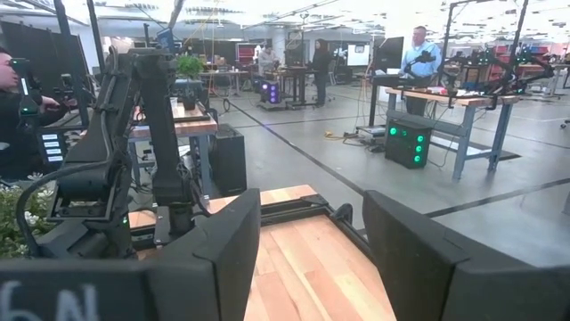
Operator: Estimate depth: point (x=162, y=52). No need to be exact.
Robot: about 50 cm
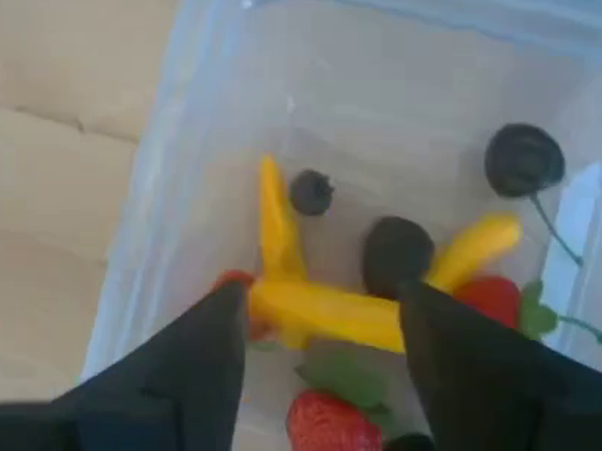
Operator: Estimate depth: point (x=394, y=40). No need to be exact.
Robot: about 18 cm
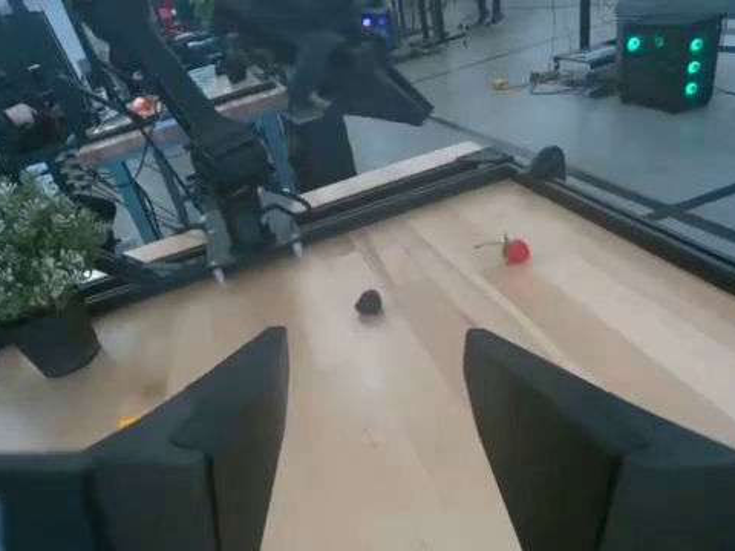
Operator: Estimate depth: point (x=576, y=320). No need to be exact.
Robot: about 43 cm
